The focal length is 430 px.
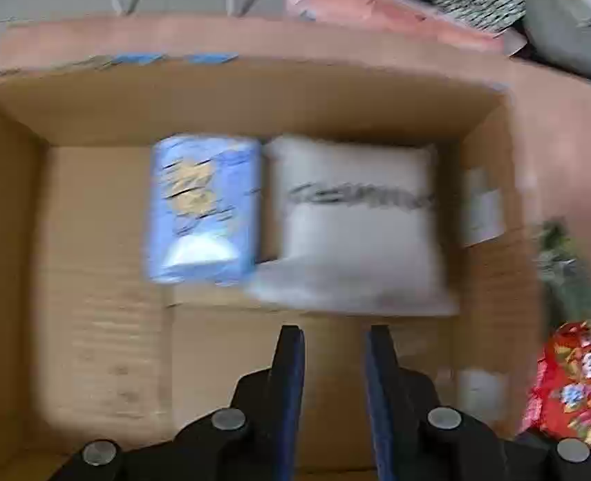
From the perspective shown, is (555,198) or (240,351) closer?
(240,351)

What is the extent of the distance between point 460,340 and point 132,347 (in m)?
0.23

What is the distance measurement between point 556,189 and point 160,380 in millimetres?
361

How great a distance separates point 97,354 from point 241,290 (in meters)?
0.12

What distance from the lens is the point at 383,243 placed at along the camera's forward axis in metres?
0.24

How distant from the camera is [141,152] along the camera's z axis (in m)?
0.30

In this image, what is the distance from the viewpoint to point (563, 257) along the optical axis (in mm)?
292

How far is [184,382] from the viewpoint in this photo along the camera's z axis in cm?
28.0

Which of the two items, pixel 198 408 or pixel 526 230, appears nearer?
pixel 526 230

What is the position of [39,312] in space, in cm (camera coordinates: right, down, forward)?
(-19.4, 5.5, 27.6)

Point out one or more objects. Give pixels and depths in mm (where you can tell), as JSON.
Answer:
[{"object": "white pack", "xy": [352, 227], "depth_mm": 244}, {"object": "red packet", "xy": [579, 378]}, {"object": "blue pack", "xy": [201, 210], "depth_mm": 269}]

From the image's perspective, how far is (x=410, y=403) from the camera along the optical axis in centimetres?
8.7

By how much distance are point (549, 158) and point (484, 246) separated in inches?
6.20

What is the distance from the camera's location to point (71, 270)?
0.28 meters

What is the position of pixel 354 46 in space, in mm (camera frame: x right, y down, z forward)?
(48, -164, 330)

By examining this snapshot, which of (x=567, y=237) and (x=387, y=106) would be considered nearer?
(x=387, y=106)

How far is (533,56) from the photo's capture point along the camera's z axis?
2.448 ft

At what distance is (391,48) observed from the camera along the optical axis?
0.33 metres
